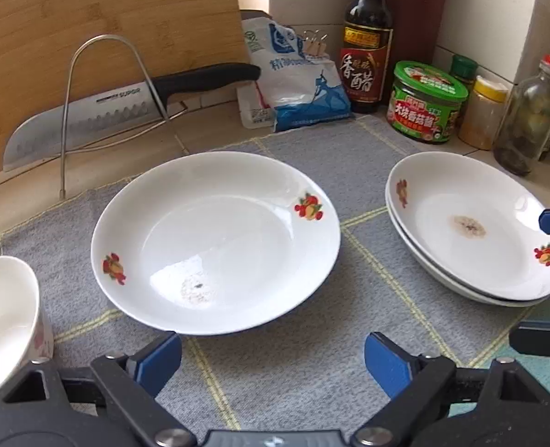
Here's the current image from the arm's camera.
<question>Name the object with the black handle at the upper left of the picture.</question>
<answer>a large kitchen knife</answer>
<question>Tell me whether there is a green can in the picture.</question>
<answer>Yes, there is a green can near the back right.</answer>
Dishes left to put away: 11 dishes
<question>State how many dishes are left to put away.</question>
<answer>11 dishes</answer>
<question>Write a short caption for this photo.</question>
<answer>Robot gripper over a kitchen counter</answer>
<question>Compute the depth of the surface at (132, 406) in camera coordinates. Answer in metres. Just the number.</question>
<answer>0.067</answer>
